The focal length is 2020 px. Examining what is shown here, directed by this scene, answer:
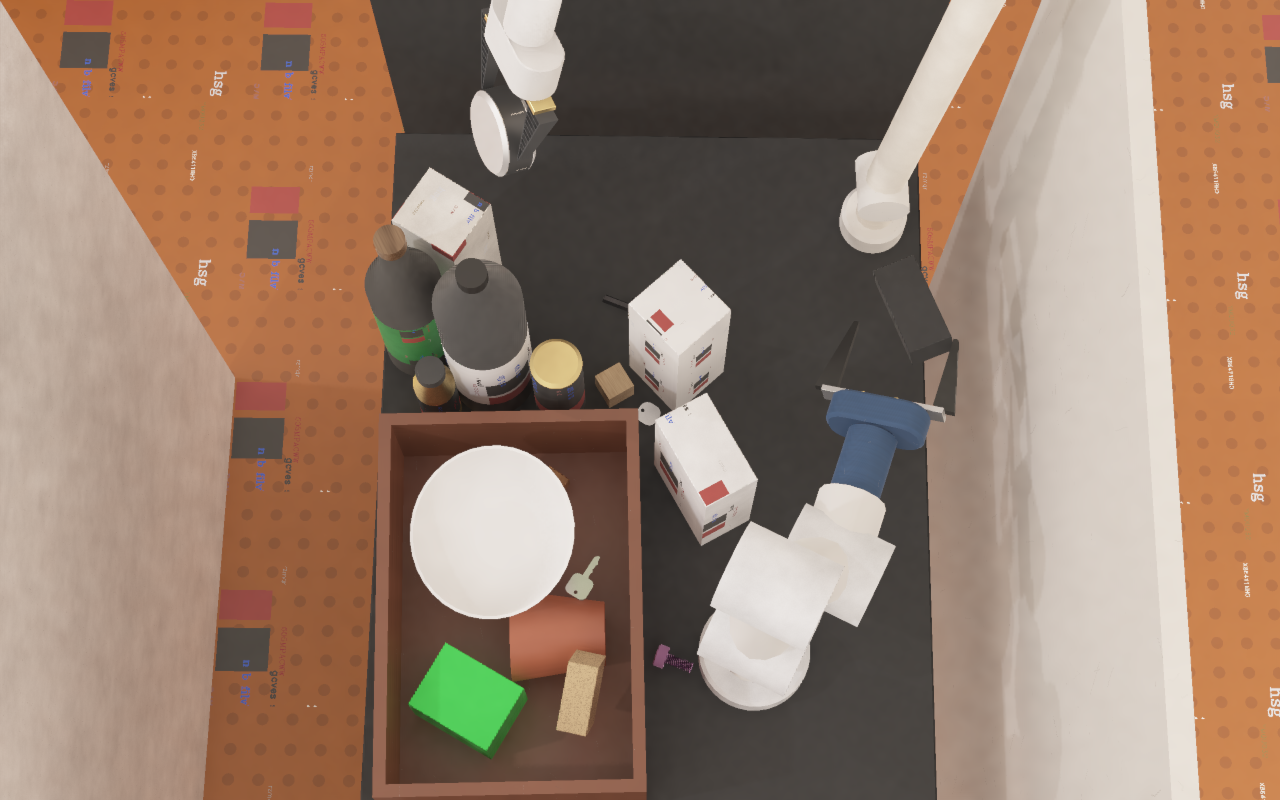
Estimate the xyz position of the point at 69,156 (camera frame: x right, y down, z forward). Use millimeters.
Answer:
(-631, -269, 2238)

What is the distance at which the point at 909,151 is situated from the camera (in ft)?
6.508

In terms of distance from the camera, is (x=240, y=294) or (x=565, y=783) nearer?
(x=565, y=783)

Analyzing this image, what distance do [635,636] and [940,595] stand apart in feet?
2.401

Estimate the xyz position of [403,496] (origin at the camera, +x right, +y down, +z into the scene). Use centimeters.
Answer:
(-24.8, 10.1, 212.4)

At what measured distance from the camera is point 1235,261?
3212 mm

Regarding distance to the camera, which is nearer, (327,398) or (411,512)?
(411,512)

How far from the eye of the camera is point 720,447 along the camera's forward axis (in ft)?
6.465

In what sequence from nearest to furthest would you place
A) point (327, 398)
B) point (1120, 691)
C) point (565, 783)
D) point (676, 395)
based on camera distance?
point (1120, 691)
point (565, 783)
point (676, 395)
point (327, 398)

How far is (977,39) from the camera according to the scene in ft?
5.778

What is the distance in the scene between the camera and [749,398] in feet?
7.084

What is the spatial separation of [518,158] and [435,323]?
0.208 meters

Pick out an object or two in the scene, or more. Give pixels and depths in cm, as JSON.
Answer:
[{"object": "cup", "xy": [555, 635], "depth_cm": 199.6}, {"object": "can", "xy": [557, 376], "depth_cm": 202.6}]

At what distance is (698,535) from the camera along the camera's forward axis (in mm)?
2091

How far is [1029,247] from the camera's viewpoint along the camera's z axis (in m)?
2.010

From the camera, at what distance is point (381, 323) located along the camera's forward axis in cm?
203.0

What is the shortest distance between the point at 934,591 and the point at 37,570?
1.137 metres

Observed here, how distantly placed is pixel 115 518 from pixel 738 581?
3.227 feet
